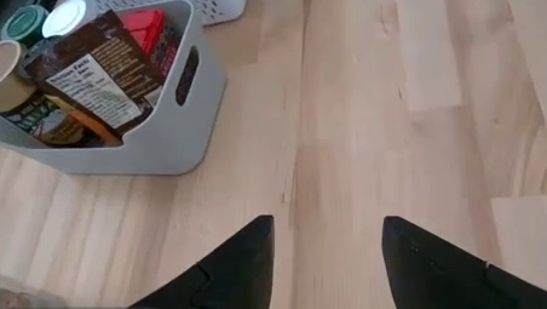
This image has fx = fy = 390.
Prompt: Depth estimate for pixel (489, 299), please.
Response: Roughly 5.8 centimetres.

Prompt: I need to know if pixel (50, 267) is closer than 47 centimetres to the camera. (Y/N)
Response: Y

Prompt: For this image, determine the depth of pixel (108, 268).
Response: 33.6 centimetres from the camera.

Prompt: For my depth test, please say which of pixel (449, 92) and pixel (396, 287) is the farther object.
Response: Pixel (449, 92), I'd say.

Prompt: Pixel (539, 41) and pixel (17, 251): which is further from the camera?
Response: Pixel (17, 251), I'd say.

